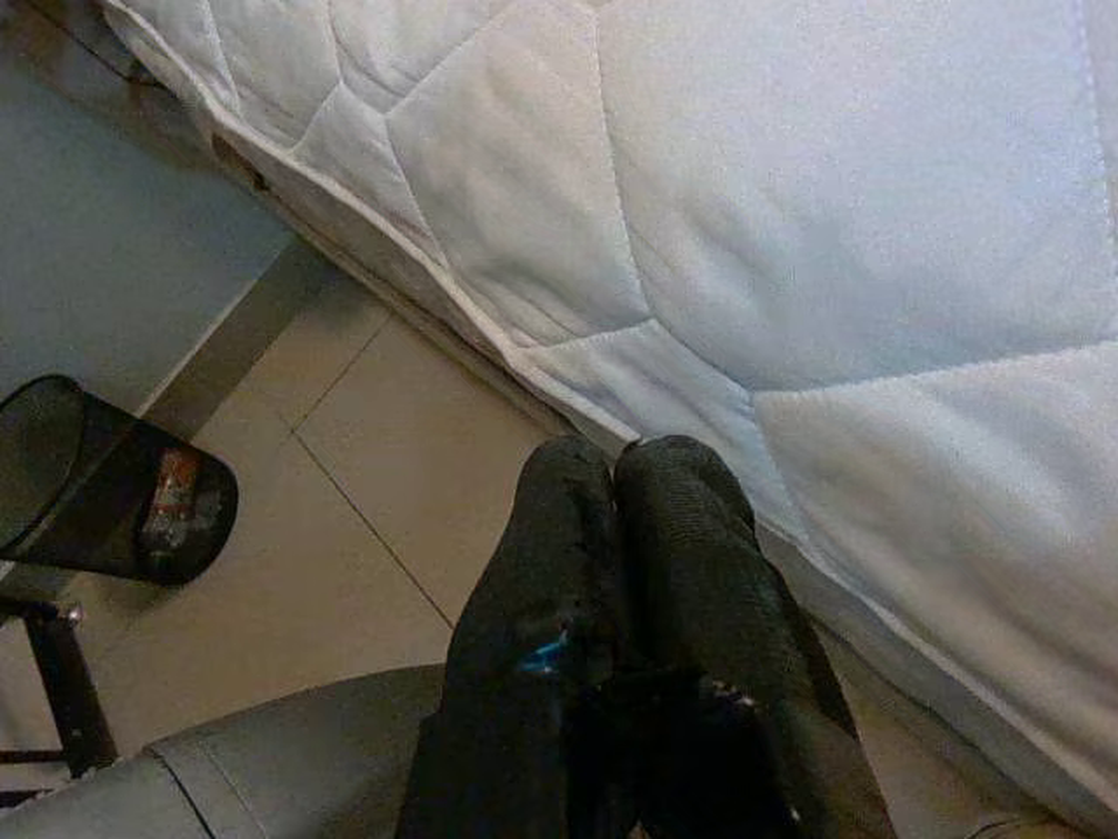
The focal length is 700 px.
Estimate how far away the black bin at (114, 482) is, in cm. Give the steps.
Physical size ≈ 21.5 cm
Edges: (100, 573), (125, 412)
Apparent size = √((125 - 100)² + (573 - 412)²) = 163 px
Depth = focal length · physical size / apparent size = 700 · 21.5 / 163 = 92.3 cm
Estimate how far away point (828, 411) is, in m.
0.164
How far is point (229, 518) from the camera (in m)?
1.002
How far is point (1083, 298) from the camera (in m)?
0.124
